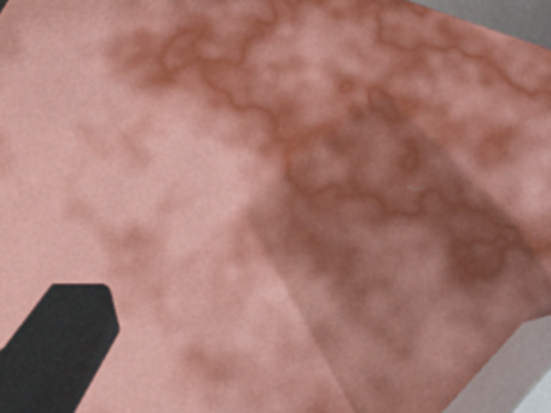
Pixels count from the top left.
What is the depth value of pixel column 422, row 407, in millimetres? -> 162 mm
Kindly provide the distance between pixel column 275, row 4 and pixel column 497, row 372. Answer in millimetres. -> 116 mm
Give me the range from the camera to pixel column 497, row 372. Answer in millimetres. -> 146 mm
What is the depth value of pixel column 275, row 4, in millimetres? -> 191 mm
